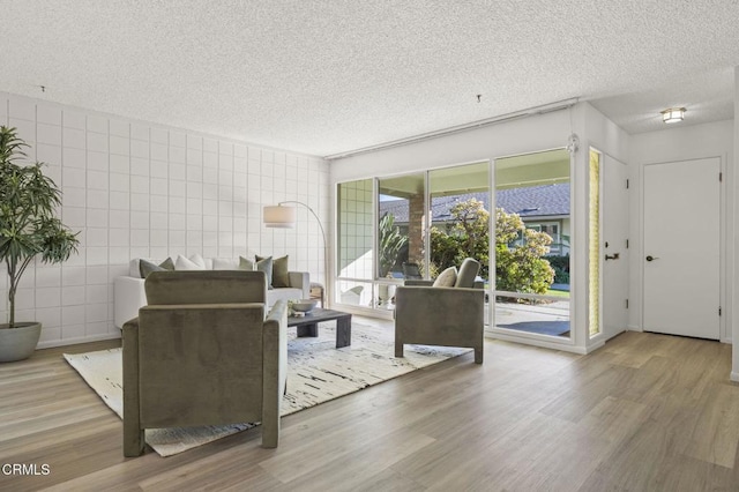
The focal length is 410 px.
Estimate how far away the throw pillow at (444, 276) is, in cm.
394.3
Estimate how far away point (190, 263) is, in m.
4.645
